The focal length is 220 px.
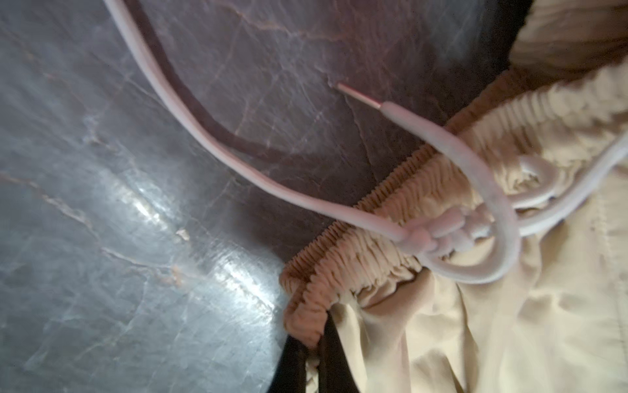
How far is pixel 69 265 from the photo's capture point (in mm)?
84

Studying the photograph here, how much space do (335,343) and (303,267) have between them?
0.118ft

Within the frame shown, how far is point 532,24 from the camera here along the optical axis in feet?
0.289

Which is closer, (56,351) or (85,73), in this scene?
(85,73)

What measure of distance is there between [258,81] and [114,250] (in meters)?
0.083

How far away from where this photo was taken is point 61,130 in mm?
71

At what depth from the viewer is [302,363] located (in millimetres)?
67

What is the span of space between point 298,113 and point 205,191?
0.047m

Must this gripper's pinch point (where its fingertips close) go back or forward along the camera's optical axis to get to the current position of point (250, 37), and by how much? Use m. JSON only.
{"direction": "back", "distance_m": 0.018}

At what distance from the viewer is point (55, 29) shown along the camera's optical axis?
0.064 metres

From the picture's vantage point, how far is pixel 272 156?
9.1cm

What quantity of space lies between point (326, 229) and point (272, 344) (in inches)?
2.78

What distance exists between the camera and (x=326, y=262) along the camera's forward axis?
3.63 inches

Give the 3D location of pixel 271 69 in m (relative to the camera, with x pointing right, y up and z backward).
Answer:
(-0.015, 0.043, -0.081)

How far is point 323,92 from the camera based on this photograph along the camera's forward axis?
3.48 inches

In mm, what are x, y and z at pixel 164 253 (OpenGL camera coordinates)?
(-61, -23, -92)

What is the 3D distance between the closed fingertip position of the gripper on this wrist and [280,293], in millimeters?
25

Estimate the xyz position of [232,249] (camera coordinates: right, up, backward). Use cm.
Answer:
(-3.6, -2.3, -9.9)

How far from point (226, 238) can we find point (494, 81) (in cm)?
14.2

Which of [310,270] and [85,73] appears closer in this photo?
[85,73]

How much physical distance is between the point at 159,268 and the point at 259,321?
0.054 metres

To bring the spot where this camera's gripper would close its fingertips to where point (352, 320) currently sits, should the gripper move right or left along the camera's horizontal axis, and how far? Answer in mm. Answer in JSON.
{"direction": "right", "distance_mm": 19}

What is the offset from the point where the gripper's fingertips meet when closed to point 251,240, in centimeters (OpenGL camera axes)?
(-2.6, 3.2, -0.6)

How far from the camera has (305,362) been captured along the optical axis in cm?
7.2
